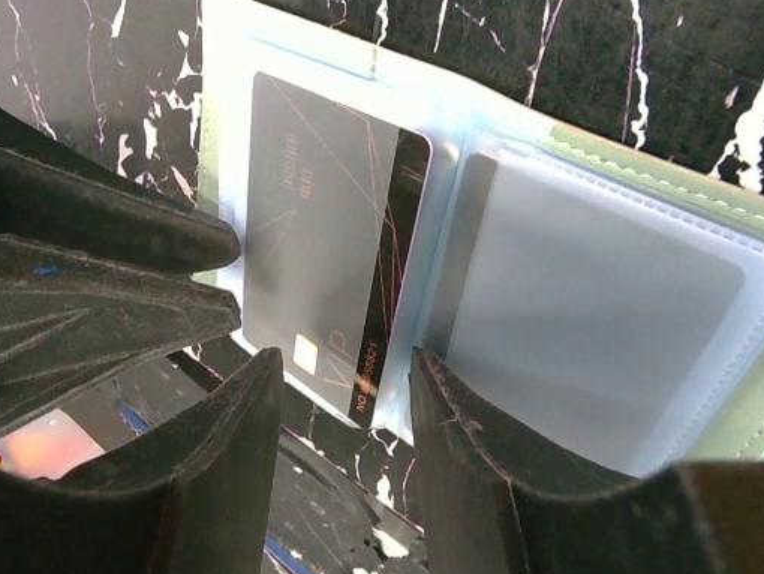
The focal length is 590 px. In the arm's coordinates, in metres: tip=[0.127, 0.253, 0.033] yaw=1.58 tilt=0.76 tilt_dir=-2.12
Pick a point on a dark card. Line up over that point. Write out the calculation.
Dark card: pixel (321, 221)
Going straight down, the gripper lands at: (363, 351)
Offset right in the picture ≈ -0.015 m
Offset up in the picture ≈ 0.032 m
Picture right, in the arm's axes = (cos(yaw), sin(yaw)) = (cos(1.58), sin(1.58)) = (-0.009, 1.000)
Picture up, in the arm's axes = (-sin(yaw), cos(yaw)) = (-1.000, -0.009)
Move = offset right * picture right + offset up * picture up = -0.015 * (-0.009, 1.000) + 0.032 * (-1.000, -0.009) = (-0.032, -0.015) m
Goal = tip + move = (0.127, 0.253) + (-0.032, -0.015) = (0.095, 0.238) m
Distance to move = sqrt((-0.032)^2 + (-0.015)^2) = 0.035 m
Already lined up (within 0.02 m)? 0.035 >= 0.02, so no
